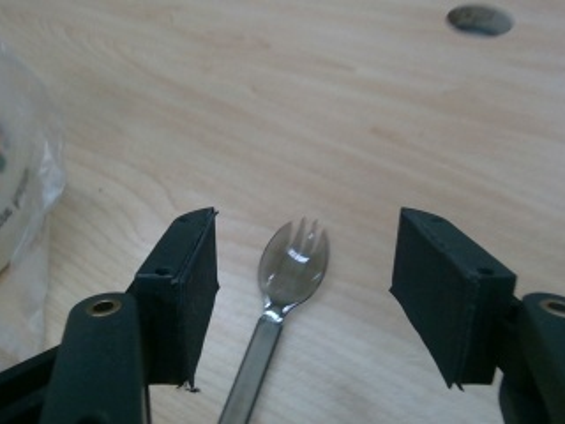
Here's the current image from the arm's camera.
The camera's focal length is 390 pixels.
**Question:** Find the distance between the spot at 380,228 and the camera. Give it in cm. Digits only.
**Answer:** 19.7

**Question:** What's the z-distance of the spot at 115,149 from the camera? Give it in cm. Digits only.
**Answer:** 24.2

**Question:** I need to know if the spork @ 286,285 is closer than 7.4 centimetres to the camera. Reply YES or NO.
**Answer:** NO

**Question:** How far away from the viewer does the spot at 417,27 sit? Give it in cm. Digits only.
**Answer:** 30.2

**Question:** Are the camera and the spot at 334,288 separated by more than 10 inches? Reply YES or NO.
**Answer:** NO

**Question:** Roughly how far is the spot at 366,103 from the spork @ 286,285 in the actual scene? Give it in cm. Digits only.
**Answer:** 14.0

